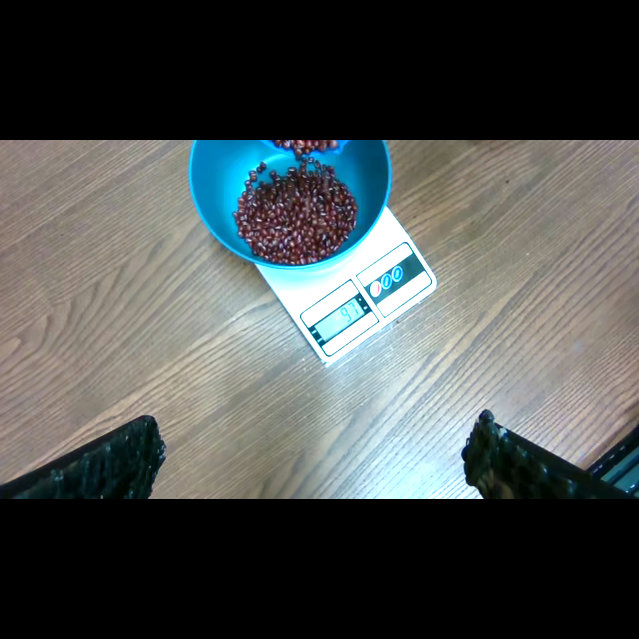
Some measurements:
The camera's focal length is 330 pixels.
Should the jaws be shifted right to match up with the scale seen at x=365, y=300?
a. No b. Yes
b
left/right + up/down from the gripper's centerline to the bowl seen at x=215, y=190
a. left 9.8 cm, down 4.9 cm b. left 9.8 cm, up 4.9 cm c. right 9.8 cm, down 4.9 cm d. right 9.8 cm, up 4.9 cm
b
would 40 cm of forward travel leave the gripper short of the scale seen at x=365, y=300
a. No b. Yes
a
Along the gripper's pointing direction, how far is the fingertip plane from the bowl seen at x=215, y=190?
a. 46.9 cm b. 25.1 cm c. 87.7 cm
b
